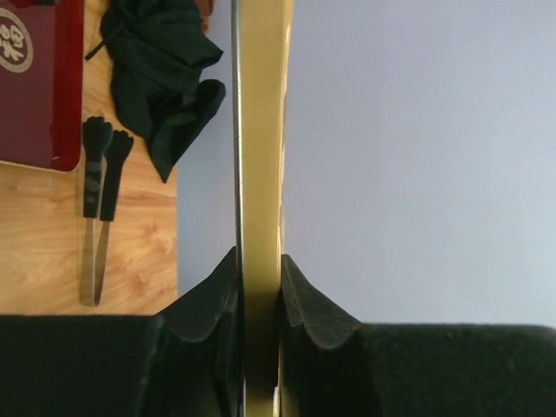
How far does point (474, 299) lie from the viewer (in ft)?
2.537

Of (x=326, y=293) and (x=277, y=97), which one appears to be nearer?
(x=277, y=97)

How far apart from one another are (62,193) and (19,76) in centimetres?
13.0

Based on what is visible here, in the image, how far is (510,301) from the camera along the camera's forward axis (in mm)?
767

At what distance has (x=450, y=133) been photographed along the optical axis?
76.9cm

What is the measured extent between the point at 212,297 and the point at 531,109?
0.862 meters

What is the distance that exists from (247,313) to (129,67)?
0.512 m

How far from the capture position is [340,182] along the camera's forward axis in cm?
79.6

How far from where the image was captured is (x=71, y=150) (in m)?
0.416

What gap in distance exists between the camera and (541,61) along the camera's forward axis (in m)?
0.746

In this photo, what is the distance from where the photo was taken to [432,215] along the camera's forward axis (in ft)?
2.550

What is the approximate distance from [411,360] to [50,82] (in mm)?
473

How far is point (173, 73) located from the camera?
569mm

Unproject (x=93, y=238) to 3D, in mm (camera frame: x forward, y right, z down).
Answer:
(476, -240, 39)

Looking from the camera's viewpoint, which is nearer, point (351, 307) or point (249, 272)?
point (249, 272)

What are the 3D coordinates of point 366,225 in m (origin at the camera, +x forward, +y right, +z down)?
(0.793, 0.184, 0.036)

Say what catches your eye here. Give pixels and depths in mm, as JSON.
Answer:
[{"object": "gold tin lid", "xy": [261, 130], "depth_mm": 91}, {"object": "red tray", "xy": [0, 87], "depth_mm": 333}]
